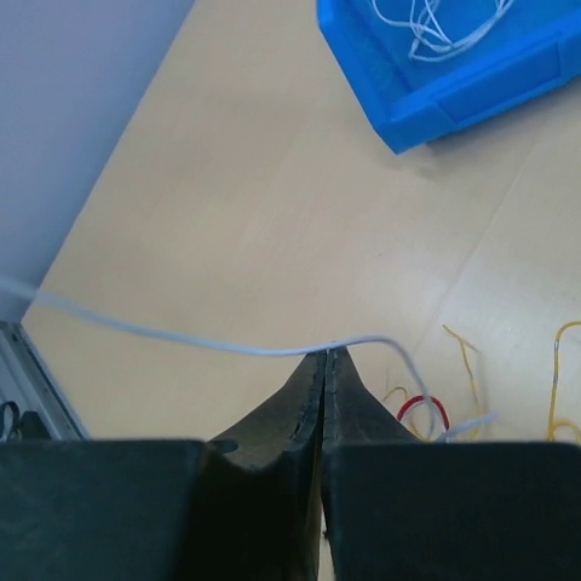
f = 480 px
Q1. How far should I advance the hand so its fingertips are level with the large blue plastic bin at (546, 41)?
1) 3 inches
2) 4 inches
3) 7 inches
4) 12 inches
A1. 3) 7 inches

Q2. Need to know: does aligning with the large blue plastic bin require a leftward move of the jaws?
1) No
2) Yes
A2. 1) No

